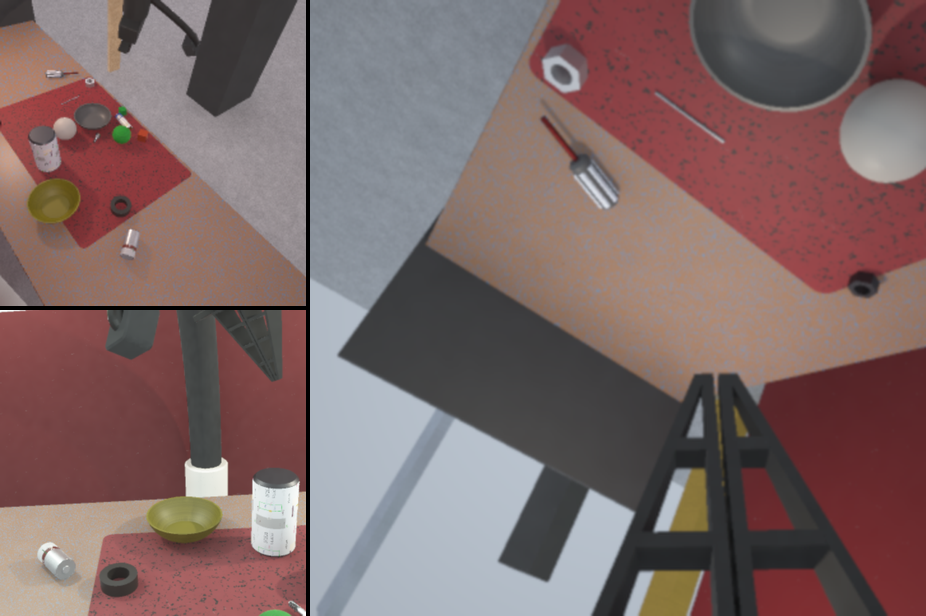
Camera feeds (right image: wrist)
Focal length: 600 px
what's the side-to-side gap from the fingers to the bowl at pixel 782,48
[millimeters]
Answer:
74 millimeters right
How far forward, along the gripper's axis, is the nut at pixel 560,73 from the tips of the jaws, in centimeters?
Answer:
40.8 centimeters
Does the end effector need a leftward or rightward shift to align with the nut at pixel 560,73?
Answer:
left
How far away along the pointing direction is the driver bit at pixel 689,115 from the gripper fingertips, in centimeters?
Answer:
37.3 centimeters
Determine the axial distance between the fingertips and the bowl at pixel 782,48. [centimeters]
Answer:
33.2 centimeters
